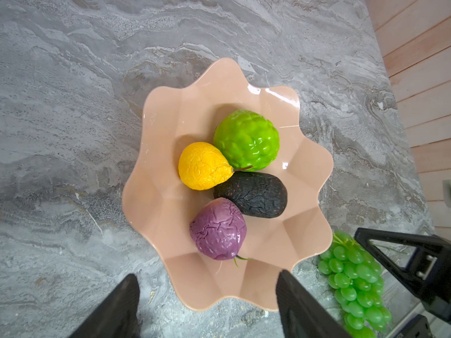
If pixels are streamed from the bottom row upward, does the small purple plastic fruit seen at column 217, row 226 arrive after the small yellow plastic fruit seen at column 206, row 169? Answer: no
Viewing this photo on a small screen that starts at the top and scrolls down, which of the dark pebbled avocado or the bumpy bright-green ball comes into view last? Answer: the dark pebbled avocado
